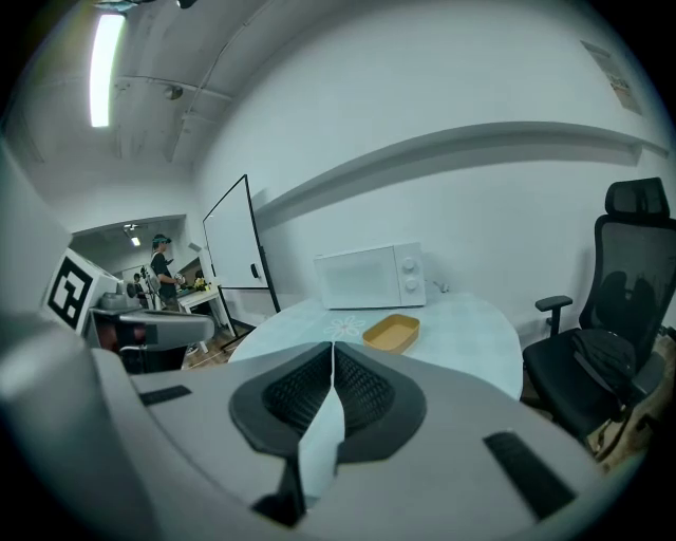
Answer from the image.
camera to pixel column 273, row 298 distance pls
Tell me briefly.
The distance from the camera to pixel column 273, row 298 is 112.5cm.
Along the optical axis, what's the offset from pixel column 308, row 198 to pixel column 194, row 242? Tell me briefly.
Behind pixel column 308, row 198, at a greater camera distance, sits pixel column 194, row 242, by 96.7cm.
Would you say pixel column 430, row 356 sits under 20cm away from the camera?
No
